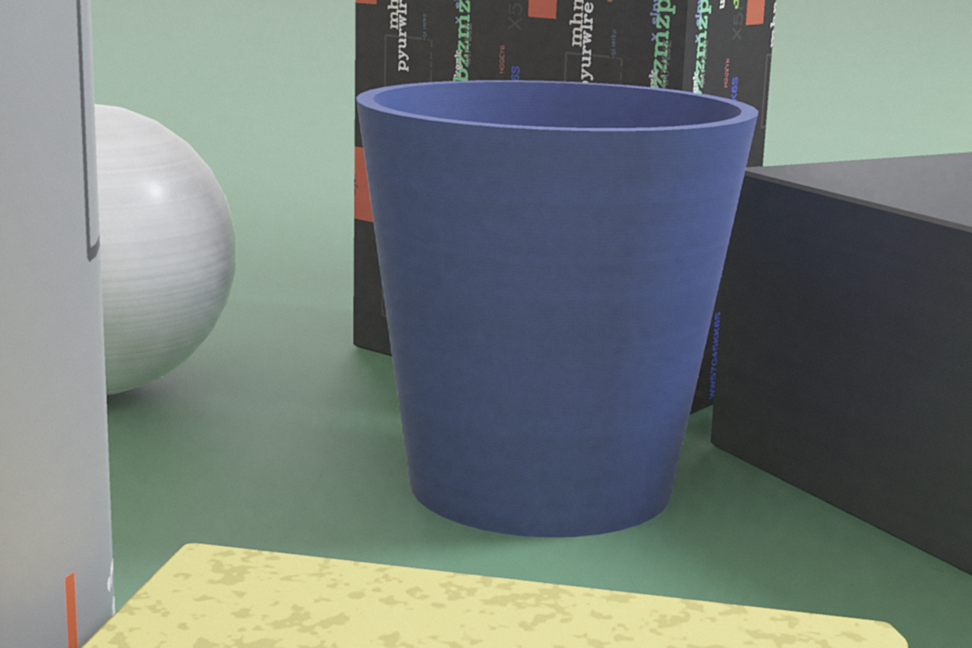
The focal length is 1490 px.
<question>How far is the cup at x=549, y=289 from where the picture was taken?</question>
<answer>approximately 25.5 centimetres</answer>
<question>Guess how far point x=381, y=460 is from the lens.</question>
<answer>approximately 31.1 centimetres</answer>
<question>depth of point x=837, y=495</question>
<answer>approximately 29.2 centimetres</answer>
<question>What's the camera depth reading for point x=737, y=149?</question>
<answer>approximately 26.3 centimetres</answer>
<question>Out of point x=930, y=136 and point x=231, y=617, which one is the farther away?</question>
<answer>point x=930, y=136</answer>
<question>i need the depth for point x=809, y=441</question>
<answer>approximately 29.7 centimetres</answer>
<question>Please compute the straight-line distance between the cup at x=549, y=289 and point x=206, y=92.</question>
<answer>approximately 70.2 centimetres</answer>
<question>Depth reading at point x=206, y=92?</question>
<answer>approximately 91.9 centimetres</answer>
